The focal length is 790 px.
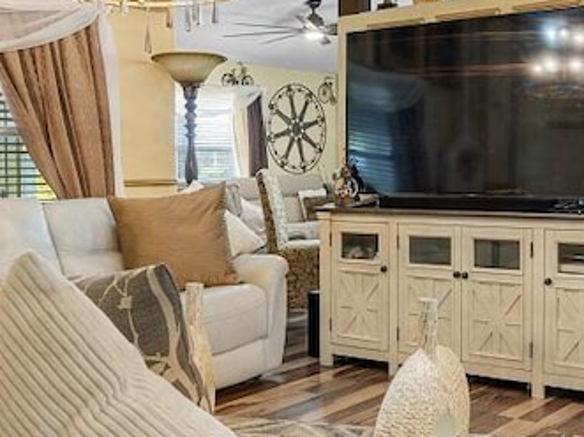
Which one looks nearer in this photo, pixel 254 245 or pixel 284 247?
pixel 254 245

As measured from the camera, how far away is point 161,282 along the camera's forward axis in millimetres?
1040

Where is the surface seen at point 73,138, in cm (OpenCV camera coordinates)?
(-124, -46, 467)

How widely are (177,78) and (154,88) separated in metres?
0.20

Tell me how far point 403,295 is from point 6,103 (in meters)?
2.42

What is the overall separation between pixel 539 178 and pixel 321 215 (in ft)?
4.25

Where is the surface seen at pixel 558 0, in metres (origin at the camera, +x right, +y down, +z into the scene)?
(1.42, -1.16, 4.05)

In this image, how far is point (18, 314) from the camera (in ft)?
2.33

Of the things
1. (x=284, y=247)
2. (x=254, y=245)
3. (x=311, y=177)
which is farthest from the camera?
(x=311, y=177)

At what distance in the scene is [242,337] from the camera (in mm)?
4080

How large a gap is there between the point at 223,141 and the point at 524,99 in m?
5.96

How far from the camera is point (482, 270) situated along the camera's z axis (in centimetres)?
401

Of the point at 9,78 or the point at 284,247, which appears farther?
the point at 284,247

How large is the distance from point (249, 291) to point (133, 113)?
1593 millimetres

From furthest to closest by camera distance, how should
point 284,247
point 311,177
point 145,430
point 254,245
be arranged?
1. point 311,177
2. point 284,247
3. point 254,245
4. point 145,430

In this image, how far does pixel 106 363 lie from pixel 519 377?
11.5 feet

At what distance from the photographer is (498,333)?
13.0 feet

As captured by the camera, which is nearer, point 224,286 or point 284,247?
point 224,286

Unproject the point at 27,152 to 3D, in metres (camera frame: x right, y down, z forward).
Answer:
(-1.50, -0.39, 4.74)

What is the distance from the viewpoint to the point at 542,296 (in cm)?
379

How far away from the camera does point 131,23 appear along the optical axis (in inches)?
199

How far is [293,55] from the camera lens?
955cm

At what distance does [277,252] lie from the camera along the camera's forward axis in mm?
6072
